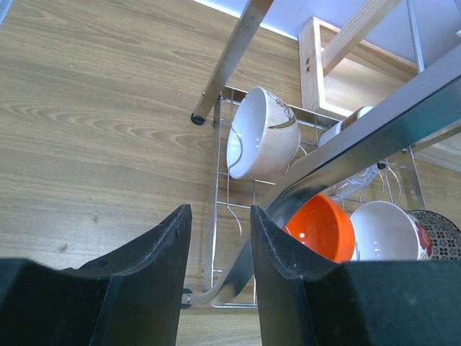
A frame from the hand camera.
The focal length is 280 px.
| L/R of the orange bowl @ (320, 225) w.r.t. gripper | right |
| fingertip approach offset of the orange bowl | 93 mm |
